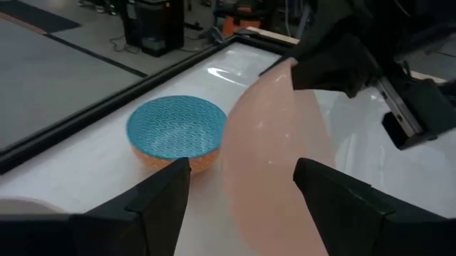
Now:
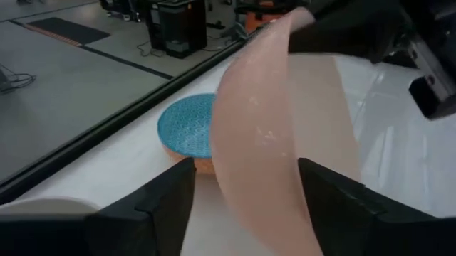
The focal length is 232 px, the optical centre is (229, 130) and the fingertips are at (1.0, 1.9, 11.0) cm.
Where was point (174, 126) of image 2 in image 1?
[144, 127]
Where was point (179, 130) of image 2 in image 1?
[149, 131]
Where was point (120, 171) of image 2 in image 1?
[83, 172]
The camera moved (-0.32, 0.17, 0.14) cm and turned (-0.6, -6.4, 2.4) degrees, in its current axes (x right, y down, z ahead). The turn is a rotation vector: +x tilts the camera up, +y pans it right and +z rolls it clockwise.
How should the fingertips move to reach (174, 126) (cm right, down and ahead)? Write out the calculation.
Same point in image 1: (144, 127)
Lens distortion: small
Without the rotation = (144, 127) rotated by (0.6, 6.4, -2.4) degrees = (172, 128)
Parallax in x = 172 - 174 = -2 px, too small to triangulate
Depth by eye ≈ 30.1 cm
Right of the camera = (x - centre x) × depth / focal length = (174 - 229) × 30.1 / 232 = -7.1 cm
Down from the camera = (y - centre y) × depth / focal length = (126 - 130) × 30.1 / 232 = -0.5 cm
Offset = (right, down, depth) - fingertips = (-7.1, -0.5, 30.1) - (1.0, 1.9, 11.0) = (-8.1, -2.4, 19.1) cm
Between the fingers? no
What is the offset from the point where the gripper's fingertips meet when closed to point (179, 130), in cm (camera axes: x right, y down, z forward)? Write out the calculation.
Same point in image 1: (149, 131)
Lens distortion: small
Without the rotation = (149, 131) rotated by (0.6, 6.4, -2.4) degrees = (177, 131)
Parallax in x = 177 - 179 = -2 px, too small to triangulate
Depth by eye ≈ 30.8 cm
Right of the camera = (x - centre x) × depth / focal length = (179 - 229) × 30.8 / 232 = -6.6 cm
Down from the camera = (y - centre y) × depth / focal length = (130 - 130) × 30.8 / 232 = 0.0 cm
Offset = (right, down, depth) - fingertips = (-6.6, 0.0, 30.8) - (1.0, 1.9, 11.0) = (-7.6, -1.9, 19.8) cm
Between the fingers? no
